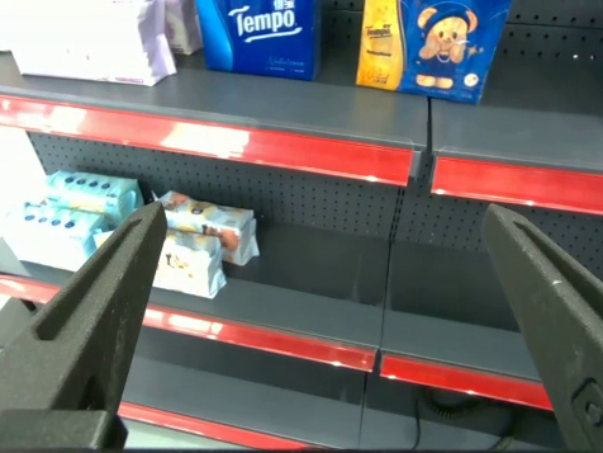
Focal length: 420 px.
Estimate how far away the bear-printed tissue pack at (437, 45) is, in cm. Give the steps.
True size ~ 15.0 cm
Opposite edges: (362, 37), (493, 51)
Apparent size = sqrt((493 - 362)**2 + (51 - 37)**2) = 132 px
Depth = focal length * true size / apparent size = 420 * 15.0 / 132 = 47.7 cm
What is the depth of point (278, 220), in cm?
93.3
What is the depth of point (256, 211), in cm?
92.9
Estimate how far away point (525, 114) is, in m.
0.497
